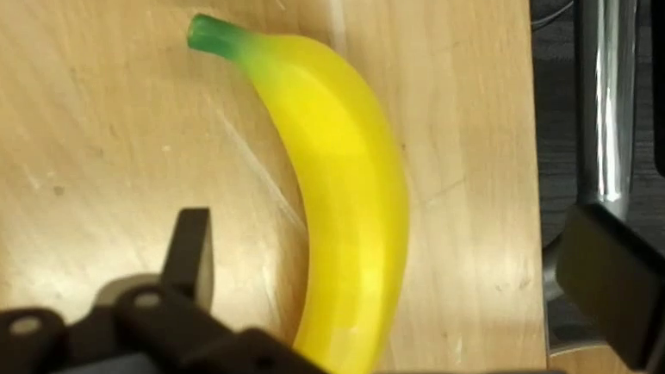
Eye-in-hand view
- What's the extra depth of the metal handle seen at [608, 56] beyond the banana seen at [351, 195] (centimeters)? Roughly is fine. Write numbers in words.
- eight centimetres
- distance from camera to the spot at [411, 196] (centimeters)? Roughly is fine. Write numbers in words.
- twenty-five centimetres
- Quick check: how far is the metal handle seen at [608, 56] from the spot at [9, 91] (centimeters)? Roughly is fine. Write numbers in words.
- twenty-five centimetres
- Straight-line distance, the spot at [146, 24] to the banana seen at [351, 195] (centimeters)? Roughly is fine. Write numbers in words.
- nine centimetres
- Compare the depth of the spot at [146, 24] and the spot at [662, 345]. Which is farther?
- the spot at [146, 24]
